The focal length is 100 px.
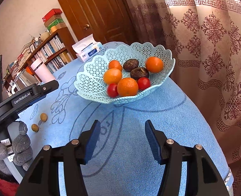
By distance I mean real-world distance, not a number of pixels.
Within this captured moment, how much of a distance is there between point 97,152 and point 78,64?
435 millimetres

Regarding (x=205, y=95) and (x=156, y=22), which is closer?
(x=205, y=95)

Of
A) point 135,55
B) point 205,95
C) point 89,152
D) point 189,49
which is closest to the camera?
point 89,152

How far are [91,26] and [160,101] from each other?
1.325 meters

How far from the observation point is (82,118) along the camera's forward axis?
0.671ft

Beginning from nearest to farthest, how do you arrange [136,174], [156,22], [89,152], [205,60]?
1. [89,152]
2. [136,174]
3. [205,60]
4. [156,22]

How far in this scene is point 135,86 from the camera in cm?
17.5

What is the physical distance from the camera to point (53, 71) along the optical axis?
1.278 metres

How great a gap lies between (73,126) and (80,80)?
10.4 cm

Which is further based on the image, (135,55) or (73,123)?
(135,55)

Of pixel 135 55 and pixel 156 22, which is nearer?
pixel 135 55

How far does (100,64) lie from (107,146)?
21.6 centimetres

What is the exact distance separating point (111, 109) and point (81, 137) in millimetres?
114

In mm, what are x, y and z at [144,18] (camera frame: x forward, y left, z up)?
(643, -200, 667)

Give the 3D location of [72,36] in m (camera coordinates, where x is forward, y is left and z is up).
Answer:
(1.086, 0.653, 0.835)

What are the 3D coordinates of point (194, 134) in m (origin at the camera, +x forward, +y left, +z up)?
(0.104, -0.100, -0.049)

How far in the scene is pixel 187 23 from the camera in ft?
1.124

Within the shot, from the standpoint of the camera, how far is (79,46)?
433 mm

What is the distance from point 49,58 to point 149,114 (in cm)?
149.5

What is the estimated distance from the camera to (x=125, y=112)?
177mm

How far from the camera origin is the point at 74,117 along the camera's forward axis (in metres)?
0.217

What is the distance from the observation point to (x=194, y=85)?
59.7cm

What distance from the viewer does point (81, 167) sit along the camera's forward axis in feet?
0.419
